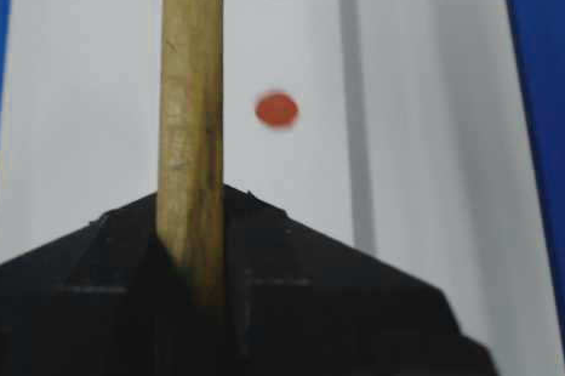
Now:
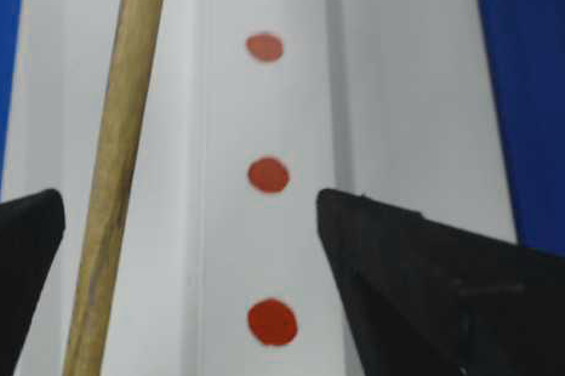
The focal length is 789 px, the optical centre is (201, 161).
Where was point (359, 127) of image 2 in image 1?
[370, 60]
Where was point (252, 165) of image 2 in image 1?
[261, 101]
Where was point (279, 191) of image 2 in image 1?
[288, 122]
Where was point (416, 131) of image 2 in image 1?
[429, 64]
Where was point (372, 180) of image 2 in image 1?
[383, 113]
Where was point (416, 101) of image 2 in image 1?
[429, 33]
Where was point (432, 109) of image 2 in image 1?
[445, 41]
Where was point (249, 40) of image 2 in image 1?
out of view
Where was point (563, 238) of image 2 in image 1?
out of view
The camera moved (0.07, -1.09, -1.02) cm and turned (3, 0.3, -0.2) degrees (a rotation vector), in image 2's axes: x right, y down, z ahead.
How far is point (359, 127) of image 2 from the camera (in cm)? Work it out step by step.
Same point in image 1: (370, 60)
Lens distortion: small
Corrected for the turn = (370, 60) rotated by (-3, -0.3, 0.2) degrees = (365, 102)
Disparity in y = 102 − 127 = -25 px
Pixels from centre = 102 − 161 = -59 px
Depth = (focal length × move down − pixels from centre × move ahead) / disparity = (789 × (-1.09) − (-59) × (-1.02)) / (-25) = (-860.01 − 60.18) / (-25) = -920.19 / (-25) = 36.8 cm
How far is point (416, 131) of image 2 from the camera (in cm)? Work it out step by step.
Same point in image 1: (429, 64)
Lens distortion: small
Corrected for the turn = (429, 64) rotated by (-3, -0.3, 0.2) degrees = (424, 107)
Disparity in y = 107 − 131 = -24 px
Pixels from centre = 107 − 161 = -54 px
Depth = (focal length × move down − pixels from centre × move ahead) / disparity = (789 × (-1.09) − (-54) × (-1.02)) / (-24) = (-860.01 − 55.08) / (-24) = -915.09 / (-24) = 38.1 cm
